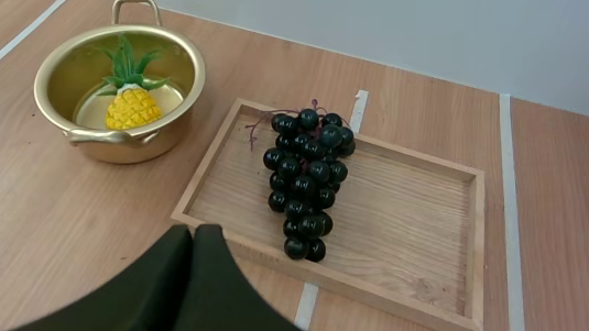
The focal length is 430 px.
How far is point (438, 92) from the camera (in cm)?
51.9
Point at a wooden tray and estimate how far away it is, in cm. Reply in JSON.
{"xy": [405, 243], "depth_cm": 38.1}
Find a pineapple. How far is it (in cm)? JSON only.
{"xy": [133, 107], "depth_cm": 41.6}
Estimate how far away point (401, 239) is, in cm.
38.4
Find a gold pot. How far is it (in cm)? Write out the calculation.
Pixel: (67, 81)
Opposite edges: (78, 36), (176, 142)
Size in pixels = √((176 - 78)² + (142 - 36)²) = 144 px
Physical size ≈ 16.0 cm
Depth = focal length × physical size / size in pixels = 430 × 16.0 / 144 = 47.8 cm
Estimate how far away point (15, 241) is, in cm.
38.2
